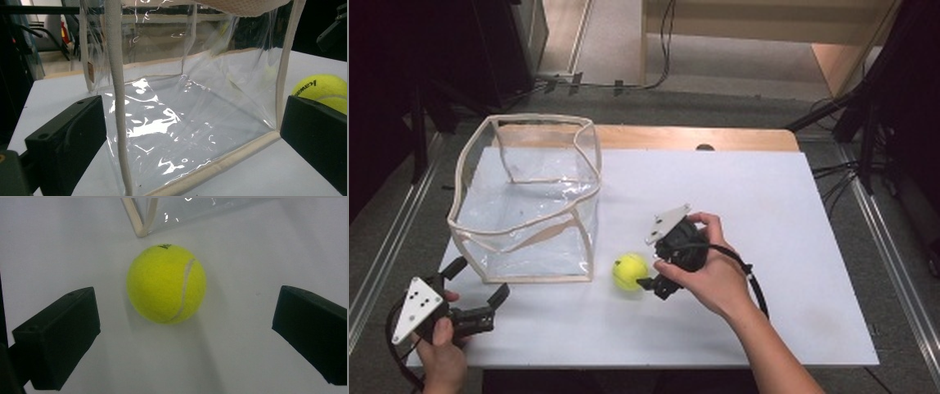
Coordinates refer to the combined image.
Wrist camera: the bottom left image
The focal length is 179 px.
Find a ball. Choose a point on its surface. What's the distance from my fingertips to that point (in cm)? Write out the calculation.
Where the fingertips would meet: pixel (187, 306), depth ≈ 11.2 cm
Ball: pixel (166, 283), depth ≈ 12.1 cm
Ahead = object depth − fingertip depth = 12.1 − 11.2 = 0.9 cm
Right of the fingertips ≈ -1.3 cm
Down from the fingertips ≈ -1.5 cm
Straight-line distance = √(ahead² + right² + down²) = √(0.9² + (-1.3)² + (-1.5)²) = 2.2 cm
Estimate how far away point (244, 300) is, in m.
0.186
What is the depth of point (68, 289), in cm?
18.3
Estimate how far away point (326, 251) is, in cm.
20.7
